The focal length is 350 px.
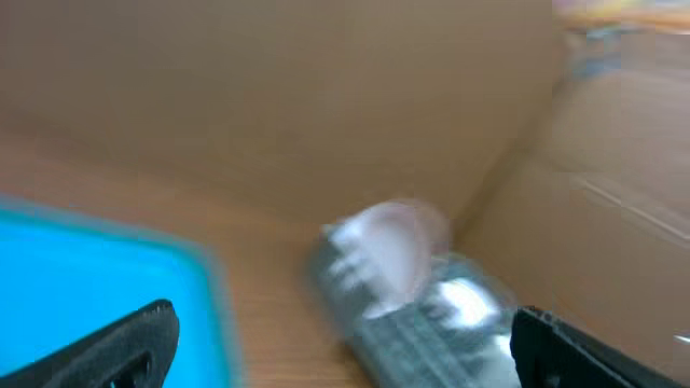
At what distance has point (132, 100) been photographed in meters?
0.503

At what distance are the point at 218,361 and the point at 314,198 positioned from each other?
45.7cm

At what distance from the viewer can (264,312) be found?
43.6cm

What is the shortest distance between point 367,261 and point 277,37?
0.373 m

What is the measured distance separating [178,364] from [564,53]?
3.407 feet

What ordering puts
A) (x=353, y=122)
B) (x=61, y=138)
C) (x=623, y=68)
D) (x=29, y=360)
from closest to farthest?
1. (x=29, y=360)
2. (x=61, y=138)
3. (x=353, y=122)
4. (x=623, y=68)

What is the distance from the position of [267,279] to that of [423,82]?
1.652 ft

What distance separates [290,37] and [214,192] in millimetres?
296

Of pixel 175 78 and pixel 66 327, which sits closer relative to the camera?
pixel 66 327

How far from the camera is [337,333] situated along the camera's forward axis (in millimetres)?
479

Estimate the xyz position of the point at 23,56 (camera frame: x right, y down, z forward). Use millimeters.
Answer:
(-397, -170, 426)

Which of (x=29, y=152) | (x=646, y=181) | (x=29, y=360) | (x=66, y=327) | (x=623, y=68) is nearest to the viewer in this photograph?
(x=29, y=360)

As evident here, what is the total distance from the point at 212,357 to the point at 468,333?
0.413m

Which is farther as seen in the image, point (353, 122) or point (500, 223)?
point (500, 223)

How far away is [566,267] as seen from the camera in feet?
2.825

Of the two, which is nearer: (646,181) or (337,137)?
(337,137)

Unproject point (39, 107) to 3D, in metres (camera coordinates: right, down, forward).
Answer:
(-0.407, -0.117, 0.459)

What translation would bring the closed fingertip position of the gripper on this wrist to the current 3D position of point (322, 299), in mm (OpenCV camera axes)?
(-34, 119, 421)

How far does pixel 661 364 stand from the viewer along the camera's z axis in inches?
27.69

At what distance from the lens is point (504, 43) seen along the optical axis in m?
0.770

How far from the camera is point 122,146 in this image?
52.9 centimetres

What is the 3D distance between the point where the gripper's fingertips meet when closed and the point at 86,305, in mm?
313

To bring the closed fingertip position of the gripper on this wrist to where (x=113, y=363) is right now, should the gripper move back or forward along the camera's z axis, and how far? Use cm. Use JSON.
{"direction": "back", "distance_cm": 2.6}

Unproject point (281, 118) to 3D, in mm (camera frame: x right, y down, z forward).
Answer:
(-116, -138, 627)

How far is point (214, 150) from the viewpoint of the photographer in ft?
1.966

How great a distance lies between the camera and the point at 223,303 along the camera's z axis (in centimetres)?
40.7

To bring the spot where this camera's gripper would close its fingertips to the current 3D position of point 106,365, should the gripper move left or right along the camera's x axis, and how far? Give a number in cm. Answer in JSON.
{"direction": "left", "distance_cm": 4.6}
